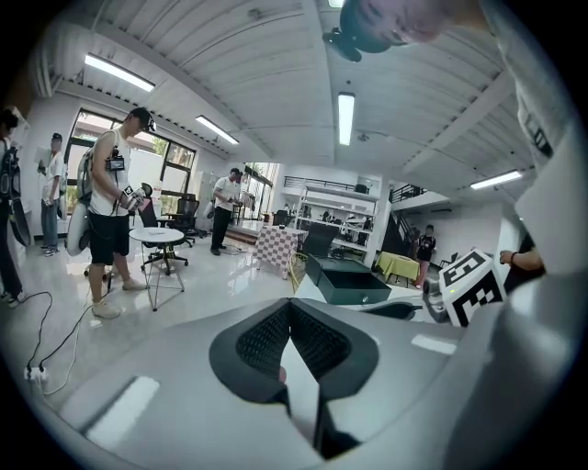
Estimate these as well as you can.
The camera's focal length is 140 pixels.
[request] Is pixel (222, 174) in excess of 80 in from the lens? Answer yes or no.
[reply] Yes.
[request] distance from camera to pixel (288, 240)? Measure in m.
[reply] Roughly 2.114 m.
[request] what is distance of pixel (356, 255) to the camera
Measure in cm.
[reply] Roughly 375.0 cm.
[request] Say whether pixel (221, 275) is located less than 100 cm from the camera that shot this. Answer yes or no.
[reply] No.
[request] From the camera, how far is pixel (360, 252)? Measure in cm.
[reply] Roughly 378.5 cm.
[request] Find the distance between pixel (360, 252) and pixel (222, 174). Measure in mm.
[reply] Roughly 5526 mm.
